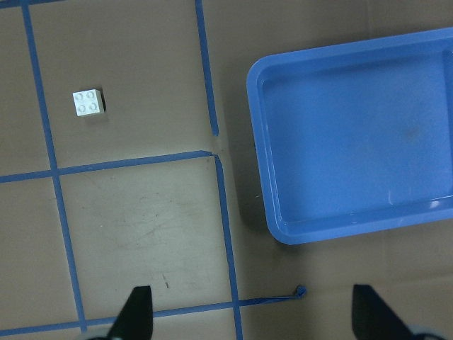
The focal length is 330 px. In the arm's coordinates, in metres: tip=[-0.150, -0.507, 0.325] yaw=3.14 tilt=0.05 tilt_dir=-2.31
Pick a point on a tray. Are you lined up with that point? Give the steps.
Tray: at (351, 118)
Spot straight below the gripper: (230, 193)
Gap right in the image: about 0.180 m
Gap up in the image: about 0.107 m
Image right, in the arm's axes = (cos(yaw), sin(yaw)) = (cos(3.14), sin(3.14)) = (-1.000, 0.002)
Image up, in the arm's axes = (-sin(yaw), cos(yaw)) = (-0.002, -1.000)
Move = gap right * image right + gap up * image up = 0.180 * (-1.000, 0.002) + 0.107 * (-0.002, -1.000) = (-0.180, -0.107) m
Goal = tip + move = (-0.150, -0.507) + (-0.180, -0.107) = (-0.330, -0.614) m
Distance to move = sqrt((-0.180)^2 + (-0.107)^2) = 0.209 m
Lined up (within 0.02 m)? 0.209 >= 0.02, so no
